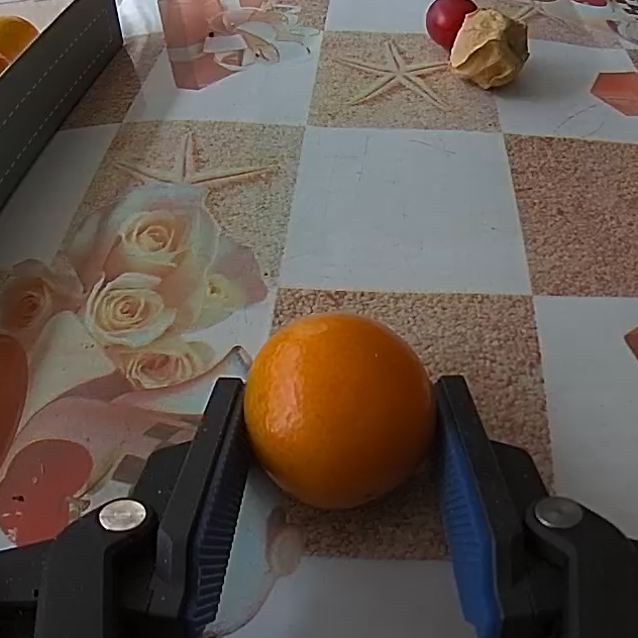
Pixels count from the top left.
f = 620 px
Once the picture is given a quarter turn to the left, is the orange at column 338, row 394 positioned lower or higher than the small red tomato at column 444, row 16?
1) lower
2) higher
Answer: 1)
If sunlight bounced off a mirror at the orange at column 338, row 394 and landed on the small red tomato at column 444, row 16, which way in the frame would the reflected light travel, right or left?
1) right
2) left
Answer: 1)
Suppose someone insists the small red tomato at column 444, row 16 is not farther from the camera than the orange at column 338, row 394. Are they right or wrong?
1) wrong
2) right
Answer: 1)
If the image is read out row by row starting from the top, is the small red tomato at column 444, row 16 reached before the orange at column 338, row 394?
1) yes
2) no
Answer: 1)
